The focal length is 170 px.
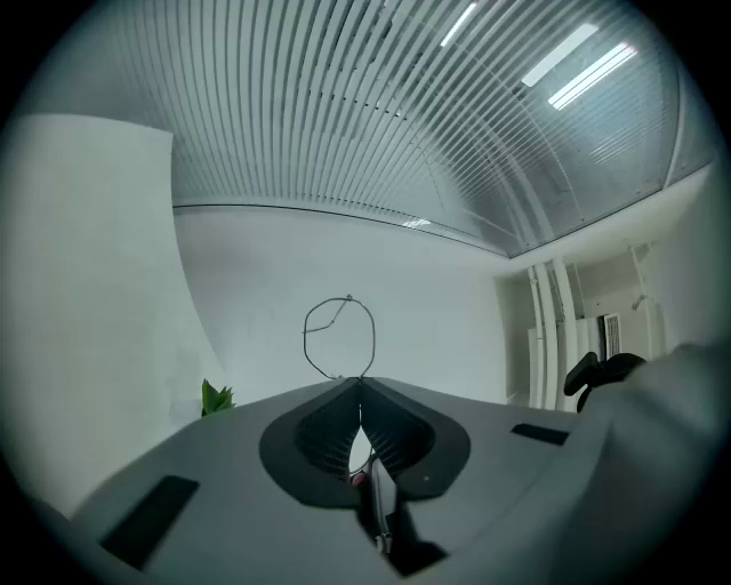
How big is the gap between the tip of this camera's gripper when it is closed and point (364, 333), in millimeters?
644

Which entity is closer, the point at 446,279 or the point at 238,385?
the point at 238,385

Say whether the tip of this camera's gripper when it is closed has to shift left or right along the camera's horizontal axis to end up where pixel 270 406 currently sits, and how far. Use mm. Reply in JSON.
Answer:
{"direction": "left", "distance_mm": 53}

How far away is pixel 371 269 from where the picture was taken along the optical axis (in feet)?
2.60

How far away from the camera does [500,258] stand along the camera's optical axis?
3.253 ft

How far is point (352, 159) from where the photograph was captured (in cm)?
36.1

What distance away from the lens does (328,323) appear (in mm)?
697

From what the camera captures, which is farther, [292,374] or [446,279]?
[446,279]

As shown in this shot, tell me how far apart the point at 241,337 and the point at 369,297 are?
56.0 centimetres

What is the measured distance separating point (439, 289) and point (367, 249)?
47.0 centimetres

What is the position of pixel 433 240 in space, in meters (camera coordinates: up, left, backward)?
(0.221, -0.283, -0.690)

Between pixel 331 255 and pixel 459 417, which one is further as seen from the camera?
pixel 331 255

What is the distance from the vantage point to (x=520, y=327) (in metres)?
1.15

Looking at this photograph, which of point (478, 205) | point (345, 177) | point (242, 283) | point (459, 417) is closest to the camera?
point (459, 417)

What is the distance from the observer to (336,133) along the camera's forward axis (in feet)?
0.94

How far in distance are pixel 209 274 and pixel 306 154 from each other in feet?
1.98

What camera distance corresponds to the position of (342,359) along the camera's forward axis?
692 millimetres

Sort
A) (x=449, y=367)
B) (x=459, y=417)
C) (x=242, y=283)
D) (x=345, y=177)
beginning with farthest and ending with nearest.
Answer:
(x=449, y=367) > (x=242, y=283) > (x=345, y=177) > (x=459, y=417)

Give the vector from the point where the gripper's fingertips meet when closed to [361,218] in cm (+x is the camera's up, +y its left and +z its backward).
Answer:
(29.8, 2.6, -43.7)

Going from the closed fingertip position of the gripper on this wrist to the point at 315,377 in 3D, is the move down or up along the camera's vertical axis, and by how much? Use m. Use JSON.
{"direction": "down", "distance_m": 0.296}

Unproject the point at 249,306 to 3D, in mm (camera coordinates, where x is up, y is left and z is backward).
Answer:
(-58, 466, -608)

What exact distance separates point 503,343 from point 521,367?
1.362 ft

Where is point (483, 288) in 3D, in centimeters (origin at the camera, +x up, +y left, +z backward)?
(2.6, -79.9, -104.8)

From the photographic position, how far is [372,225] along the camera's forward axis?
0.58m

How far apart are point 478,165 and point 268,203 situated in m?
0.60

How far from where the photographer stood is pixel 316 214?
50.4 cm

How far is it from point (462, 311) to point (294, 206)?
38.96 inches
